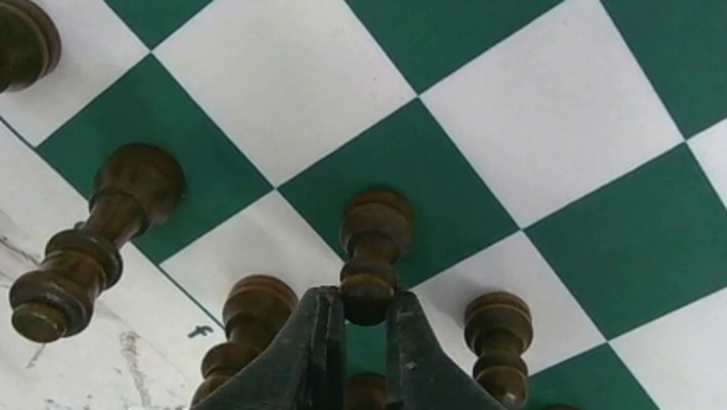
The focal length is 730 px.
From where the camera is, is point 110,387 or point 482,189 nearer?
point 482,189

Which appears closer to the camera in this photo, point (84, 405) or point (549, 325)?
point (549, 325)

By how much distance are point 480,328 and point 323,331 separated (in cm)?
5.8

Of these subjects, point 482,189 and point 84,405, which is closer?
point 482,189

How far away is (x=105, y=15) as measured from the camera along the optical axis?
0.141 m

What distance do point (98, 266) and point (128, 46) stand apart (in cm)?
4.4

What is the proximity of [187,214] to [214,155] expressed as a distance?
1.7 centimetres

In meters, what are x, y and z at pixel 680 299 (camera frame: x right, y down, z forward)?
(0.070, 0.021, 0.157)

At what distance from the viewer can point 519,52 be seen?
0.438 feet

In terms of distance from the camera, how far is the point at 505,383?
0.150 meters

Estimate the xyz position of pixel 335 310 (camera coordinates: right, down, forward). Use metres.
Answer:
(-0.005, 0.018, 0.127)

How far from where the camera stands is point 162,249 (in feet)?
0.552

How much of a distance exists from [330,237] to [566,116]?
5.6 cm

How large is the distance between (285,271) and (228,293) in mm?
16

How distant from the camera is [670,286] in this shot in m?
0.156

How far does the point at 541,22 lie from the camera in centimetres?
13.0

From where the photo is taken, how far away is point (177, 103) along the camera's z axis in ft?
0.487

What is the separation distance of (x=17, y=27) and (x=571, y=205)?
11.2 centimetres

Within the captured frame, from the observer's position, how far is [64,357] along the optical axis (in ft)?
0.631

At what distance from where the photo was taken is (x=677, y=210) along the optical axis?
0.146 metres

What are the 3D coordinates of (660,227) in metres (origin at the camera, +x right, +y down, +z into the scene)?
(0.062, 0.005, 0.149)

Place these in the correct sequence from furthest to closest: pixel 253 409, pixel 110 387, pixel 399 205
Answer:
1. pixel 110 387
2. pixel 399 205
3. pixel 253 409

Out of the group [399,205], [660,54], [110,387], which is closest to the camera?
[660,54]
